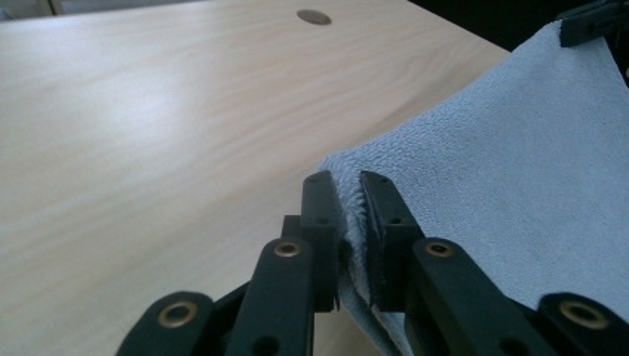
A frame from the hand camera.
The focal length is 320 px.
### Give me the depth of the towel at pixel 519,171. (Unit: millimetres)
Roughly 224 millimeters.

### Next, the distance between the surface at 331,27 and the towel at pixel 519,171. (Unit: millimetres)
Roughly 309 millimeters.

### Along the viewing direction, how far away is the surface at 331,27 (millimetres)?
Roughly 429 millimeters.

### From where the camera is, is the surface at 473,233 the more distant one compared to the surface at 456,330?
Yes.

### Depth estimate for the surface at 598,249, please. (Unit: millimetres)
Roughly 229 millimeters.

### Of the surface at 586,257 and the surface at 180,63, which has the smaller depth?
The surface at 586,257.

